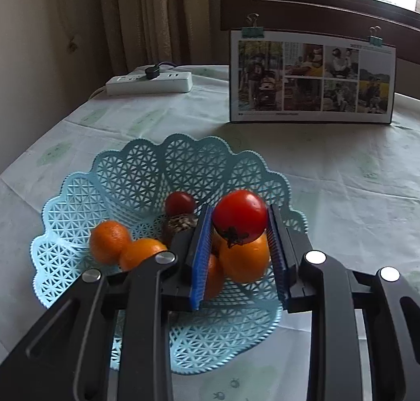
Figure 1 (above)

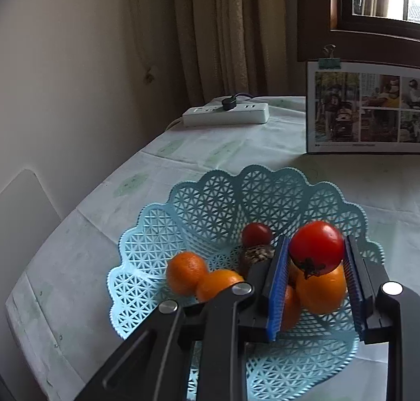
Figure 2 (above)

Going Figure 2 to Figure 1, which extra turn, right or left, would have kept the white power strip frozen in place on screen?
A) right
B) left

B

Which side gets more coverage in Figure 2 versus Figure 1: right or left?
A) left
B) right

A

